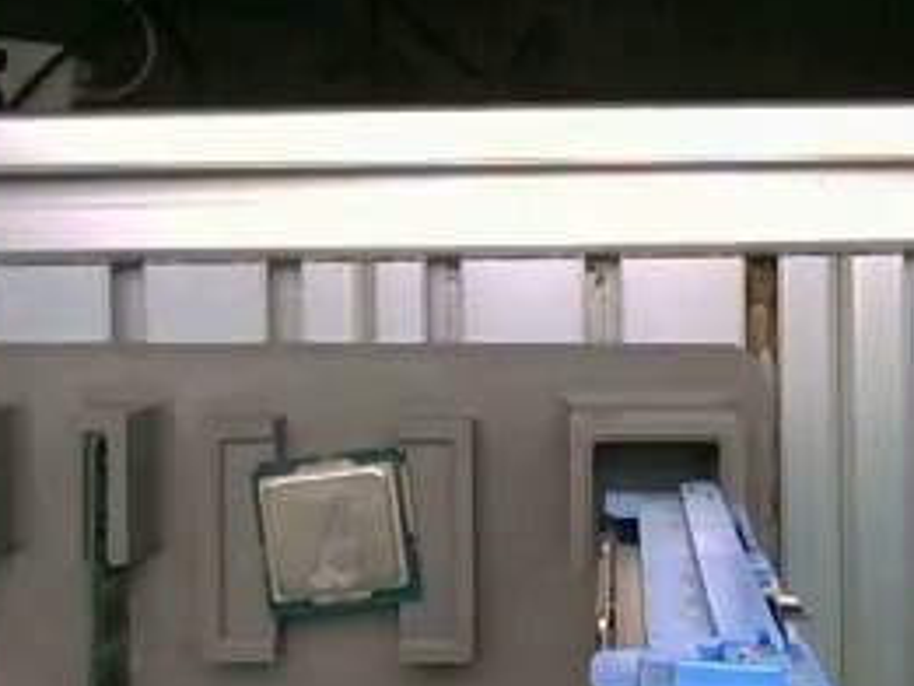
(1) Would an on-camera flash light the disk @ (709, 603) less strongly than the processor chip @ (341, 533)?
Solution: No
(2) Suppose you trimmed away the left half of the picture. Would most of the disk @ (709, 603) remain?
Solution: Yes
(3) If the only one of the processor chip @ (341, 533) and the disk @ (709, 603) left unmoved is the one nearest the lens, is the disk @ (709, 603) left unmoved?
Solution: Yes
(4) If this photo were printed on clear film and viewed from the front, would the processor chip @ (341, 533) be on the right or left of the disk @ (709, 603)?
Solution: Left
